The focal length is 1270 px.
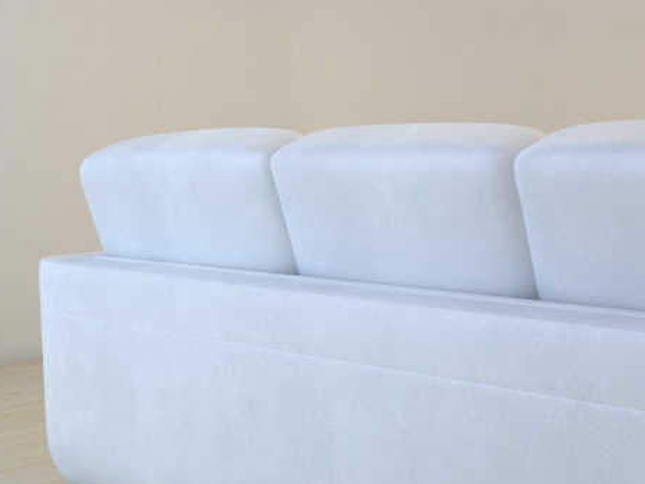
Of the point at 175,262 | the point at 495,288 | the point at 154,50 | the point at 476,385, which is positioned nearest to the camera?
the point at 476,385

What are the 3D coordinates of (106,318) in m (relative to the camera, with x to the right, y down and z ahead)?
(-0.45, 0.16, 2.69)

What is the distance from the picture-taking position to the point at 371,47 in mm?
6072

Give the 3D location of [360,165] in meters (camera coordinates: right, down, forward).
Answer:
(0.07, -0.13, 2.21)

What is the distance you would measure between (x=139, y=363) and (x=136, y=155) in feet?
1.44

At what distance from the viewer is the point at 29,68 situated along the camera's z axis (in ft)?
15.9

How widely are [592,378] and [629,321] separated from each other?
0.10 metres

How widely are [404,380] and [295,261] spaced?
0.49 meters

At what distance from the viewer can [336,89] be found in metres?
5.93

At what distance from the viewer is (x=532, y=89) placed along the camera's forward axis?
6.93 m

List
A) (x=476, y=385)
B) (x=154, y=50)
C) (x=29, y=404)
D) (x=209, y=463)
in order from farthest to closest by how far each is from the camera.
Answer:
1. (x=154, y=50)
2. (x=29, y=404)
3. (x=209, y=463)
4. (x=476, y=385)

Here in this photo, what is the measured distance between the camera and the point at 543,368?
6.09 feet

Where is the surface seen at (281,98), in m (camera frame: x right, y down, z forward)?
(-0.18, -0.64, 5.70)

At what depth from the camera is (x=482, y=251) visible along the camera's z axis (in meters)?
2.08

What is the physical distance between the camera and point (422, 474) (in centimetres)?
205

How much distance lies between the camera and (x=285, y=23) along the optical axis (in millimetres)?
5698

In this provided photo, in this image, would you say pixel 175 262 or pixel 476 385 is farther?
pixel 175 262

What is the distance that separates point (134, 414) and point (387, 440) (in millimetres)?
736

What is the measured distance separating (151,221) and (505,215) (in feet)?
3.15

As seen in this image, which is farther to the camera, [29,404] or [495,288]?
[29,404]

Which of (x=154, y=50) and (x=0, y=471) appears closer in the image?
(x=0, y=471)

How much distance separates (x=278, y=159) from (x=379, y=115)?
12.5 ft

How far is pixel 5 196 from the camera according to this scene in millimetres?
4787
